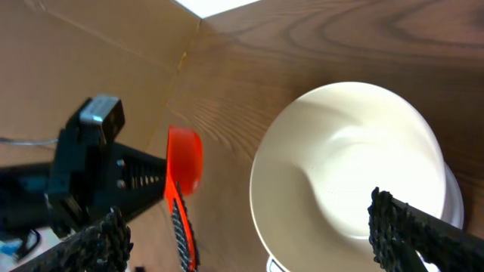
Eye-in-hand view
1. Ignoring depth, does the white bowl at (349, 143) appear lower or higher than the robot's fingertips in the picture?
Higher
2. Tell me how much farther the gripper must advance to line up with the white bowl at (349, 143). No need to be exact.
0.16 metres
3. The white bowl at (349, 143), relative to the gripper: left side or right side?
Right
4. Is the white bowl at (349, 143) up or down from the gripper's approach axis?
Down
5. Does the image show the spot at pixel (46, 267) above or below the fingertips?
Below
